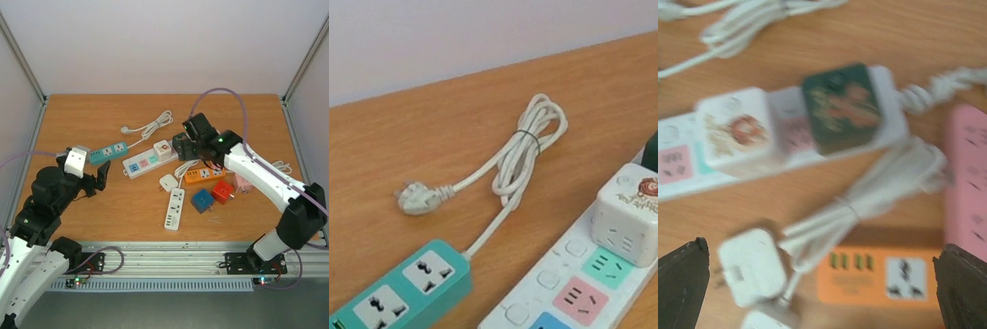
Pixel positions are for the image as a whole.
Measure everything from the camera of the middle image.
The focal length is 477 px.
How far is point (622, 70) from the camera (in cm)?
68.2
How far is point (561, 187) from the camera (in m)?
0.513
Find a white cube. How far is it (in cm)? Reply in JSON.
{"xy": [642, 209], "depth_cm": 36.8}
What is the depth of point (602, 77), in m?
0.673
